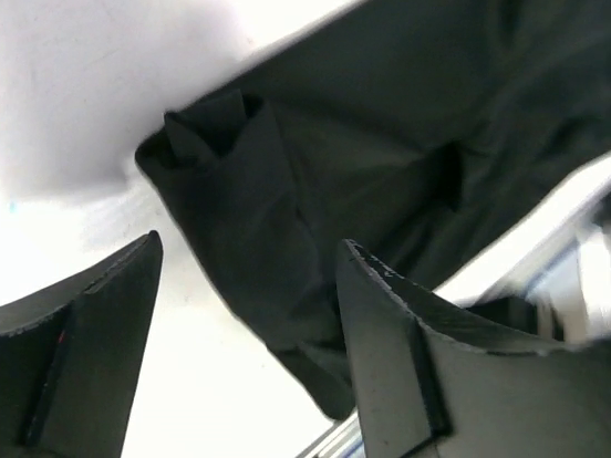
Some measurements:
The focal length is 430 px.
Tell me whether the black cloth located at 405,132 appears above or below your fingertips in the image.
In the image, the black cloth located at 405,132 is above the fingertips.
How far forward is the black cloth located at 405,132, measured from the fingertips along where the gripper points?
8.9 centimeters.
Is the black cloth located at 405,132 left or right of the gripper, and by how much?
From here, 7.8 centimeters right.
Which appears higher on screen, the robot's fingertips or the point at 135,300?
In the picture, the robot's fingertips appear higher than the point at 135,300.
